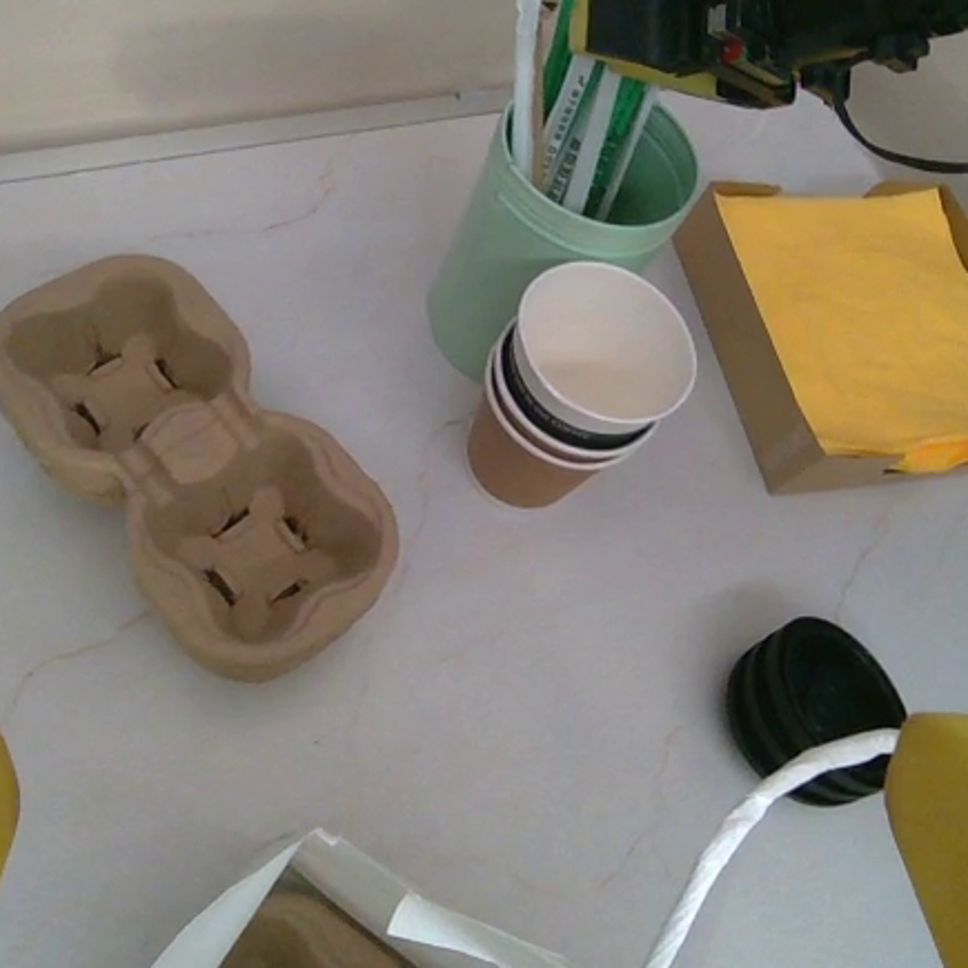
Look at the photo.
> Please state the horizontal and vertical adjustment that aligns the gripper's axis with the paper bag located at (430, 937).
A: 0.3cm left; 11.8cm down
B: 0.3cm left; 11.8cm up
A: 0.3cm left; 11.8cm down
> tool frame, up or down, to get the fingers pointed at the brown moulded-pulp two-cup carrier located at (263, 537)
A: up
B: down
B: down
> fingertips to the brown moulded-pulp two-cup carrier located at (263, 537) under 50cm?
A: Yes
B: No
A: Yes
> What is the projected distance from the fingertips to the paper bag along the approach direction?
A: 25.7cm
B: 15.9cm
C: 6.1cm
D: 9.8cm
C: 6.1cm
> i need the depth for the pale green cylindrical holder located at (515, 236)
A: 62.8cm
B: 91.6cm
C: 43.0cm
C: 43.0cm
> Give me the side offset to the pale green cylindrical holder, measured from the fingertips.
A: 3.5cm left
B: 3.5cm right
B: 3.5cm right
